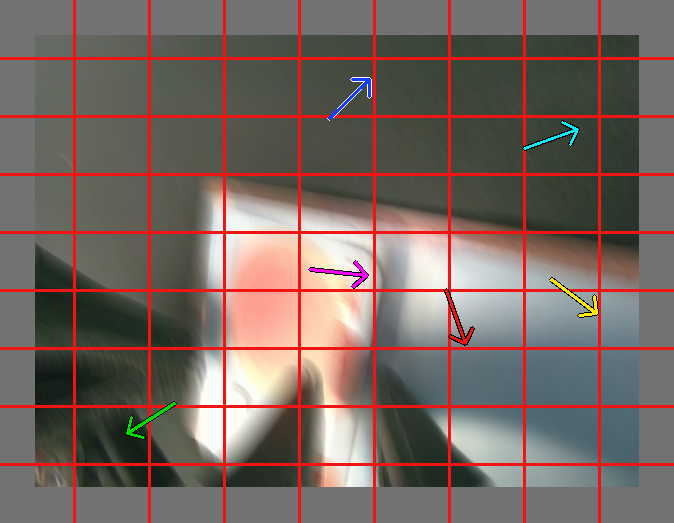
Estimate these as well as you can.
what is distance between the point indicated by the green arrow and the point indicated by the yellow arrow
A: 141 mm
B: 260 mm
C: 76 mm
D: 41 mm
B
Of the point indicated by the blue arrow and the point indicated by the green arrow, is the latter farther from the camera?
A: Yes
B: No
A
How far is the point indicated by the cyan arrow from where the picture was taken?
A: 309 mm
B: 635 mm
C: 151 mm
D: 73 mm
D
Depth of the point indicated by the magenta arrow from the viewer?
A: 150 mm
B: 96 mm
B
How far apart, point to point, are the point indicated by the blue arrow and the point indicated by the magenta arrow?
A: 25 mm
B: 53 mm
B
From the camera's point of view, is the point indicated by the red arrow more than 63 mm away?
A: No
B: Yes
B
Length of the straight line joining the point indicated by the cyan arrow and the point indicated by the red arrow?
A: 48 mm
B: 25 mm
A
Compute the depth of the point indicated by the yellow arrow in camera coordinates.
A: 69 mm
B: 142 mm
A
